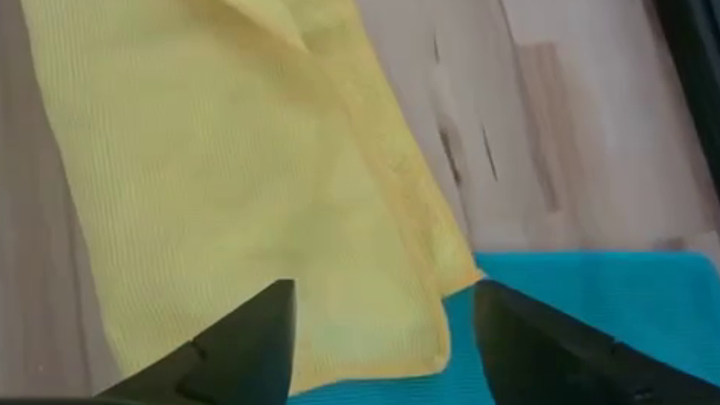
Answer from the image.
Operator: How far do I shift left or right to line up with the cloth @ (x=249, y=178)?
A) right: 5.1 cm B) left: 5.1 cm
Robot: B)
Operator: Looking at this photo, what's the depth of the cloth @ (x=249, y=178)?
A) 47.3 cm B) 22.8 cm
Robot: B)
